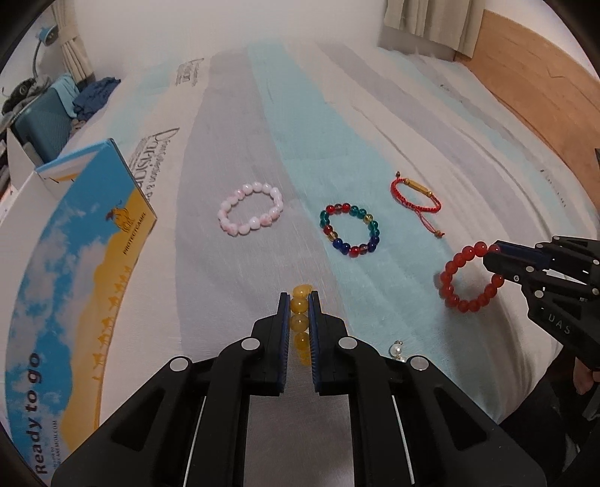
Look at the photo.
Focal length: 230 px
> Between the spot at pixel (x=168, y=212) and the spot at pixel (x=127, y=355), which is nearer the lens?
spot at pixel (x=127, y=355)
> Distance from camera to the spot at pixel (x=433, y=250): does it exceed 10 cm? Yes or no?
yes
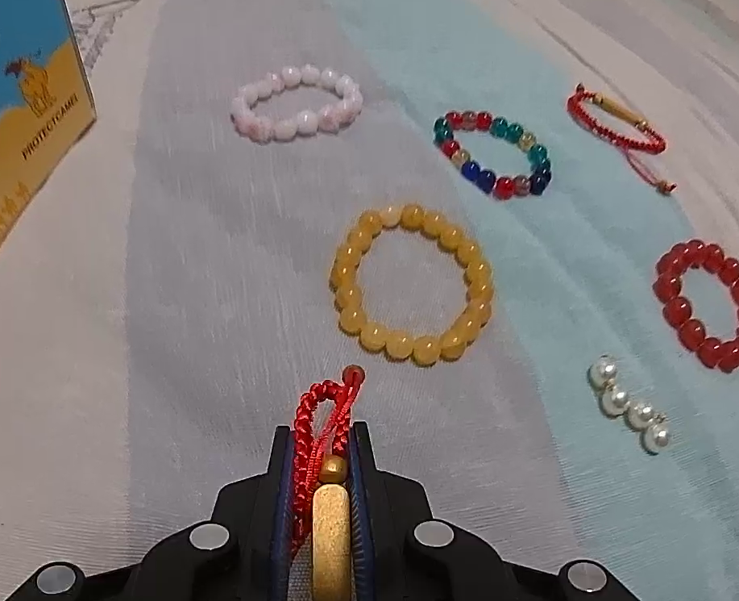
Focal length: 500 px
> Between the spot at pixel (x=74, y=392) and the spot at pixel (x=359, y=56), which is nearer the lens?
spot at pixel (x=74, y=392)
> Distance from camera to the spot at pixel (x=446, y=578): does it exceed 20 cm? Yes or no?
no
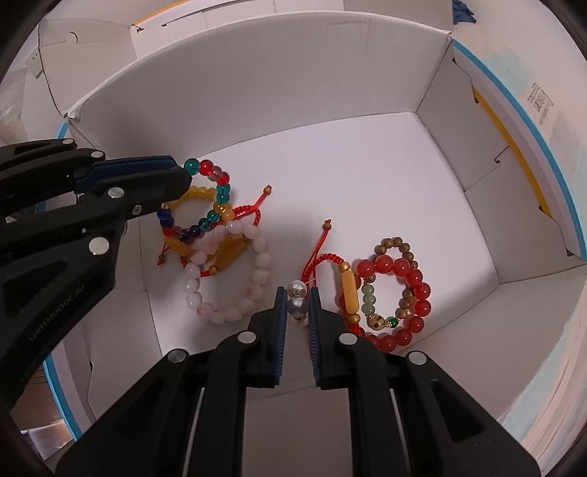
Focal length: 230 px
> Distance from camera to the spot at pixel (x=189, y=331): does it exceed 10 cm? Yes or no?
yes
